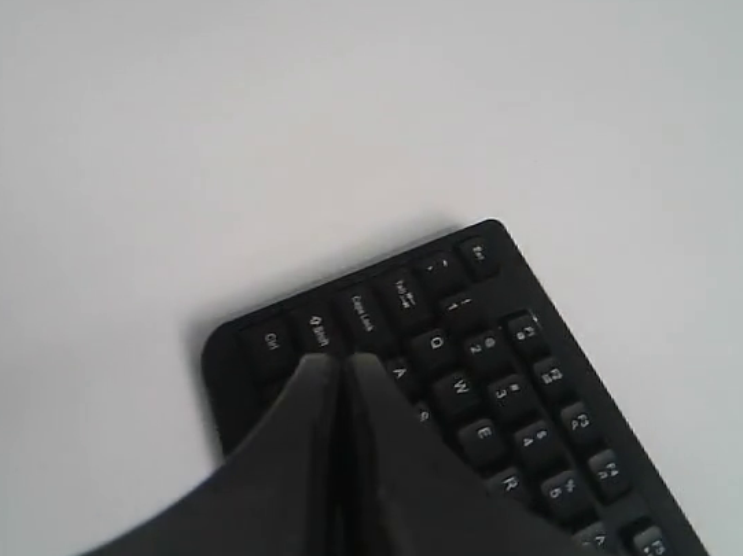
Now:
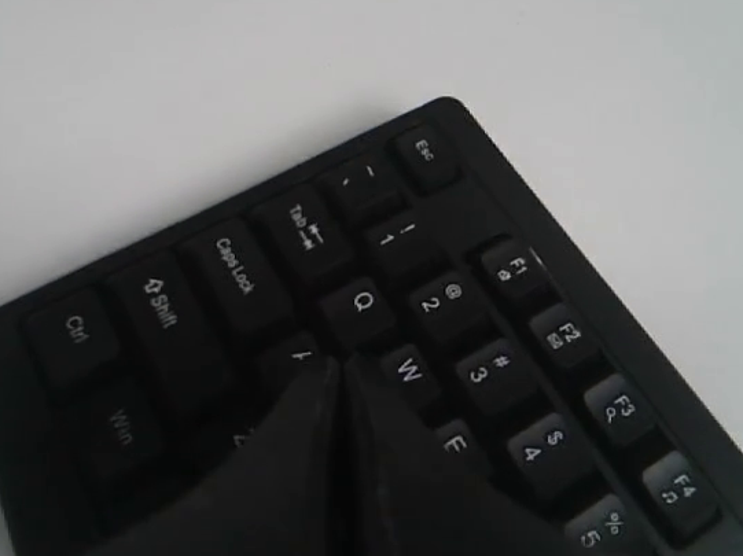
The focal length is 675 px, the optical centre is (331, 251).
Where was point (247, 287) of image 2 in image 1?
[370, 327]
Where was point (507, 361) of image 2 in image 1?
[518, 387]
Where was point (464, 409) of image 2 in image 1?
[491, 413]
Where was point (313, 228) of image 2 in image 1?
[409, 295]
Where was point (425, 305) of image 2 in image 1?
[472, 349]
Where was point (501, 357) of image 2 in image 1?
[515, 385]
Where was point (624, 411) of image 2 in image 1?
[582, 423]
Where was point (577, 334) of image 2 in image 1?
[560, 375]
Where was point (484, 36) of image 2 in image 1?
[518, 173]
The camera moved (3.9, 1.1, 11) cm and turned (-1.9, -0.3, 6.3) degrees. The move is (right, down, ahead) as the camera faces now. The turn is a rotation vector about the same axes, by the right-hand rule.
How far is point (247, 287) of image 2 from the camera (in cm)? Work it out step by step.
Match in image 1: (370, 327)
Lens distortion: small
With the camera's turn undone = (370, 327) rotated by (1.9, 0.3, -6.3) degrees = (380, 300)
Disparity in x = 380 - 247 = 133 px
Pixels from centre = 380 - 331 = 49 px
Depth = (focal length * move right - pixels from centre * move ahead) / disparity = (675 * 3.9 - 49 * 11) / 133 = (2632.5 - 539) / 133 = 2093.5 / 133 = 15.7 cm
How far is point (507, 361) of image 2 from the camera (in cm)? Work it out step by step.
Match in image 1: (518, 387)
Lens distortion: small
With the camera's turn undone = (518, 387) rotated by (1.9, 0.3, -6.3) degrees = (533, 343)
Disparity in x = 533 - 507 = 26 px
Pixels from centre = 533 - 331 = 202 px
Depth = (focal length * move right - pixels from centre * move ahead) / disparity = (675 * 3.9 - 202 * 11) / 26 = (2632.5 - 2222) / 26 = 410.5 / 26 = 15.8 cm
